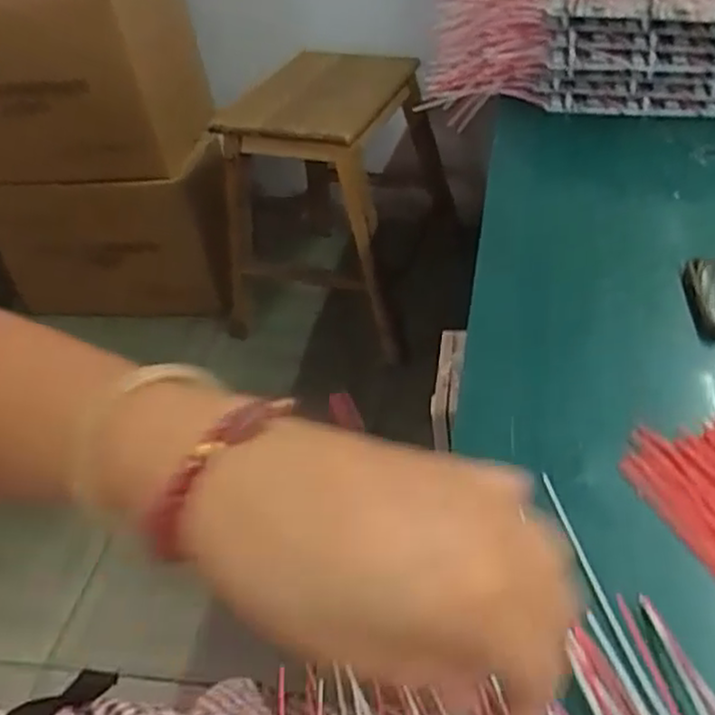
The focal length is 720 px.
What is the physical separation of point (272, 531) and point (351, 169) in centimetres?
104.0

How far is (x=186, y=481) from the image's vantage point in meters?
0.218

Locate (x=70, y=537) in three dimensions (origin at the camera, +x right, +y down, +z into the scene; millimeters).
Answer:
(-460, 286, 1235)

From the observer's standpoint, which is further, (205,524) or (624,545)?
(624,545)

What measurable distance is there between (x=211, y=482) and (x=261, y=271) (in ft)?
4.073

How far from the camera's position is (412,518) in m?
0.216

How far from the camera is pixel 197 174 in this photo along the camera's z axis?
1.351 m

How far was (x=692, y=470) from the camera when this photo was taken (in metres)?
0.366

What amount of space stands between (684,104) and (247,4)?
1.159 meters

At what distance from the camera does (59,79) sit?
4.192 ft

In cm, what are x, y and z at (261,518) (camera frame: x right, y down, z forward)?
(-2.7, 4.6, 21.5)

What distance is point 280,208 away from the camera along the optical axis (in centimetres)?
183.8

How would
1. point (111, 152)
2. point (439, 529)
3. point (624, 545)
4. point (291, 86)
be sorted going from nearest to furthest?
point (439, 529), point (624, 545), point (291, 86), point (111, 152)

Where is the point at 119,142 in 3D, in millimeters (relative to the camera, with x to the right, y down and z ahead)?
(-434, -395, 1329)

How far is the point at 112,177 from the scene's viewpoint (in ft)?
4.462

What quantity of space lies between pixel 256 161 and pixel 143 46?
37.9 centimetres

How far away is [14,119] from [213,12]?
50.5cm

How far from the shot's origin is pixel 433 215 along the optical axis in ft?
5.145

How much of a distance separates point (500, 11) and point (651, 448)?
1.603 ft

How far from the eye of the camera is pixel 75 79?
1267mm

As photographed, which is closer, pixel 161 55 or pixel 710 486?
pixel 710 486

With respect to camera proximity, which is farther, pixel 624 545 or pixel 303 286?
pixel 303 286

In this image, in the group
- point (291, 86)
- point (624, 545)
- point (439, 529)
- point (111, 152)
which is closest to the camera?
point (439, 529)
